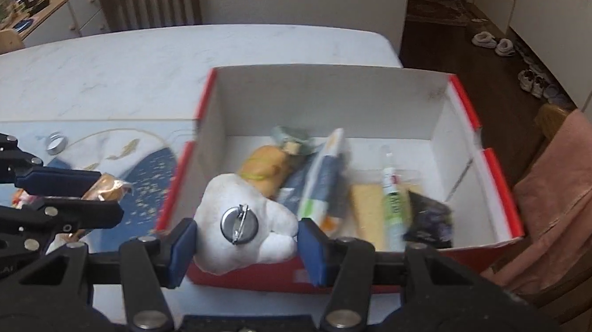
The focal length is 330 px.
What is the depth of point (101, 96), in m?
0.55
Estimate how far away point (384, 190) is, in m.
0.31
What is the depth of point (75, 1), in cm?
104.7
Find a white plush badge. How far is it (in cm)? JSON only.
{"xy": [217, 256], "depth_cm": 13.6}
